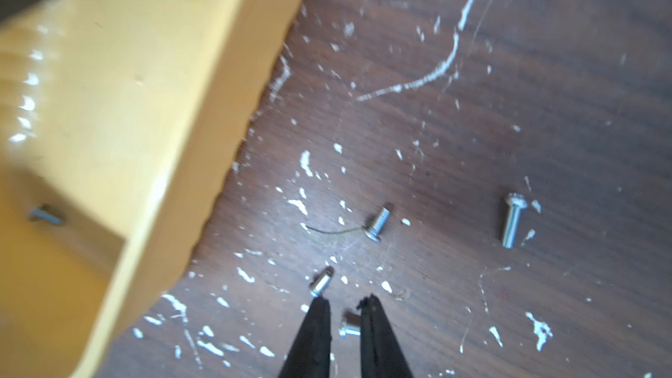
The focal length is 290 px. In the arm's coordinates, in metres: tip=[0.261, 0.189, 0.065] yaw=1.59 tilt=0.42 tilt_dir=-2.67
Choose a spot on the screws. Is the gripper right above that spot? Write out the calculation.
Screws: at (379, 223)
Spot straight below the gripper: (362, 246)
Error right in the picture: about 0.009 m
Error up in the picture: about 0.014 m
Picture right, in the arm's axes = (cos(yaw), sin(yaw)) = (cos(1.59), sin(1.59)) = (-0.019, 1.000)
Picture up, in the arm's axes = (-sin(yaw), cos(yaw)) = (-1.000, -0.019)
Move = error right * picture right + error up * picture up = 0.009 * (-0.019, 1.000) + 0.014 * (-1.000, -0.019) = (-0.014, 0.009) m
New position = tip + move = (0.261, 0.189) + (-0.014, 0.009) = (0.247, 0.198) m
Length of the move = sqrt((-0.014)^2 + 0.009^2) = 0.017 m
Lined up (within 0.02 m)? 0.017 < 0.02, so yes
